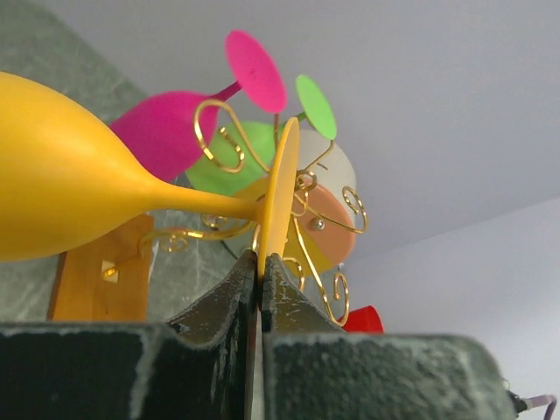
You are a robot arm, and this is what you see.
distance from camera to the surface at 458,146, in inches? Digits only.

31

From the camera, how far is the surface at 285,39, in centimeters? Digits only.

62

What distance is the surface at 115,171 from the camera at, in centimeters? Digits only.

14

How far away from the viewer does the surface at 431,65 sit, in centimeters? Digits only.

65

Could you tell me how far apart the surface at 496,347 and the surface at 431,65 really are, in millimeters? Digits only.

611

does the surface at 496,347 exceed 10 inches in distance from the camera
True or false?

true

